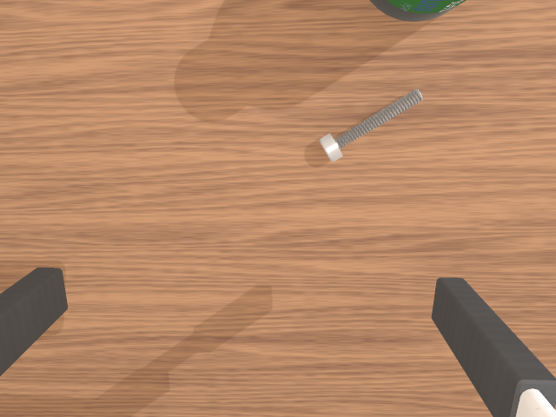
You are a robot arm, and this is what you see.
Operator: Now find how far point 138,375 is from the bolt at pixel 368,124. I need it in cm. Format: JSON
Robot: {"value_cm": 17.3}
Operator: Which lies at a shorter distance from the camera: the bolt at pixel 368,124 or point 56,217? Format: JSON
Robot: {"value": "bolt at pixel 368,124"}
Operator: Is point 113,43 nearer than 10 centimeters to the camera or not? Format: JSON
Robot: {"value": false}
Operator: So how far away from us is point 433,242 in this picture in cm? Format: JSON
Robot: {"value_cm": 18.7}
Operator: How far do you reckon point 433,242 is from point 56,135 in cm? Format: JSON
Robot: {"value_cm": 18.2}
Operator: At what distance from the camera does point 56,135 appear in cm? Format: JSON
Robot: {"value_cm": 18.4}
